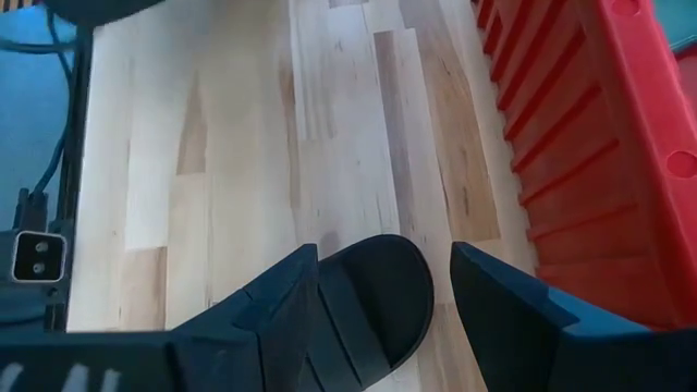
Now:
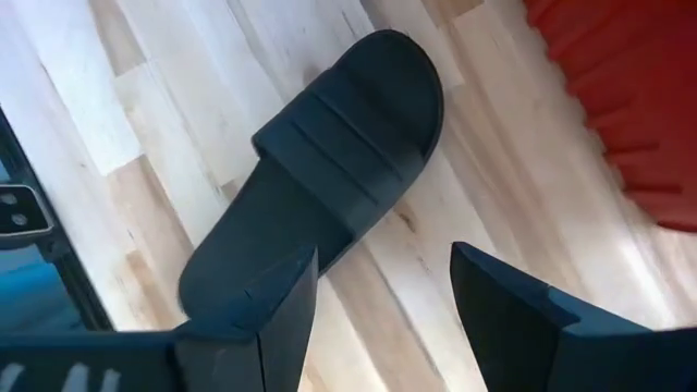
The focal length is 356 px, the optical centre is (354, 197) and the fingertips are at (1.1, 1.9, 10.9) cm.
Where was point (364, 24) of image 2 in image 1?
[392, 218]
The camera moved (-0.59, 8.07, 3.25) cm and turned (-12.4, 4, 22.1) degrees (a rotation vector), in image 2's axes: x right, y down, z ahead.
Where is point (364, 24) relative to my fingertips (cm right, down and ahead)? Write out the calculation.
In image 1: (392, 218)
Lens distortion: small
Corrected for the turn = (392, 218) rotated by (12.4, -4, -22.1) degrees = (358, 131)
Shift in y = 131 - 24 = 107 px
Pixels from centre = 131 - 197 = -66 px
Depth = (focal length × move down - pixels from centre × move ahead) / shift = (356 × 8.07 - (-66) × 3.25) / 107 = (2872.92 - (-214.5)) / 107 = 3087.42 / 107 = 28.9 cm
Right of the camera = (x - centre x) × depth / focal length = (364 - 354) × 28.9 / 356 = 0.8 cm
Down from the camera = (y - centre y) × depth / focal length = (24 - 197) × 28.9 / 356 = -14.0 cm
Offset = (right, down, depth) - fingertips = (0.8, -14.0, 28.9) - (1.1, 1.9, 10.9) = (-0.3, -15.9, 18.0) cm
Would the fingertips close on that exact spot? no
